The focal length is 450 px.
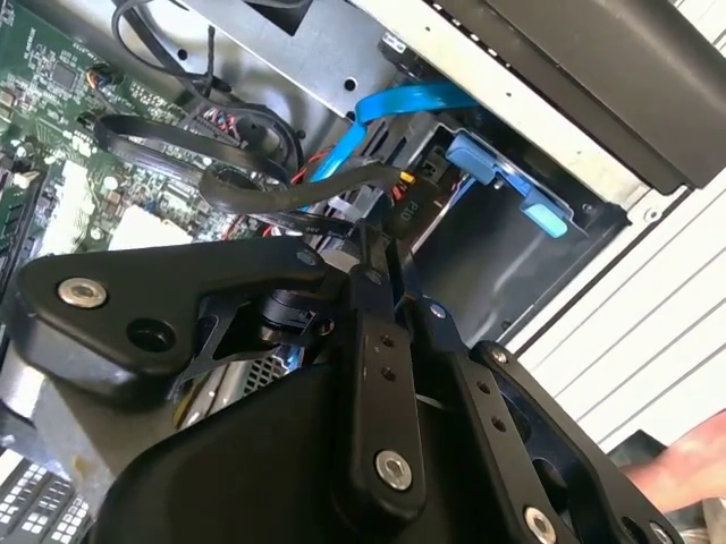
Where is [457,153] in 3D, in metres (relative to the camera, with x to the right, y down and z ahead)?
(0.030, -0.037, 0.141)

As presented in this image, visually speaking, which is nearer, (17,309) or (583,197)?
(17,309)

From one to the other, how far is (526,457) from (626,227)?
9.6 centimetres

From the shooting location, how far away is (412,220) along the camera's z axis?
157mm

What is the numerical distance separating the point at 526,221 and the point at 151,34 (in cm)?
23.5

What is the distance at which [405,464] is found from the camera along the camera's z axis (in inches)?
2.67

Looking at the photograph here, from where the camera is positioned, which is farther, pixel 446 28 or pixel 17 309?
pixel 446 28

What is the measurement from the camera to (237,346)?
110mm

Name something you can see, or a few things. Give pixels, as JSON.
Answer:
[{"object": "blue flat cable", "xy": [388, 104]}]

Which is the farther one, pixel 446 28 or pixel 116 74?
pixel 116 74

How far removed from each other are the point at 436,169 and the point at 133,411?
0.375 ft

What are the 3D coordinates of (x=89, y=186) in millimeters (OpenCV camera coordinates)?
(-177, -54, 290)

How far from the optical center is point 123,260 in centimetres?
8.2

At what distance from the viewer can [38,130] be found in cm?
27.5

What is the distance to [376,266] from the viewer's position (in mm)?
134

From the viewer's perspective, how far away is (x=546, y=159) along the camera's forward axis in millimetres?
140

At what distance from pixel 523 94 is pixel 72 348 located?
4.74 inches

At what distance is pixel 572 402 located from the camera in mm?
398
